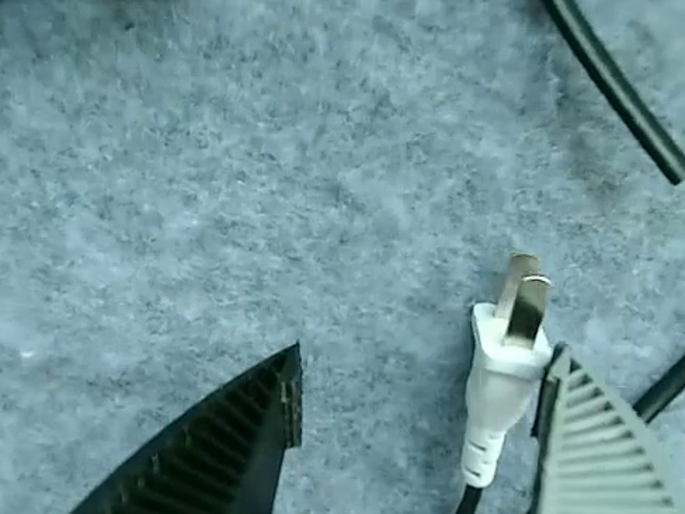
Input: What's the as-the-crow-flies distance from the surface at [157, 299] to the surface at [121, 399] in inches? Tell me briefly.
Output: Around 1.0 in.
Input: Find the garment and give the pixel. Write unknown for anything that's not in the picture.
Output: unknown
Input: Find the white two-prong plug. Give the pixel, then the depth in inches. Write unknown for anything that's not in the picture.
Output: [503, 368], 4.9 in
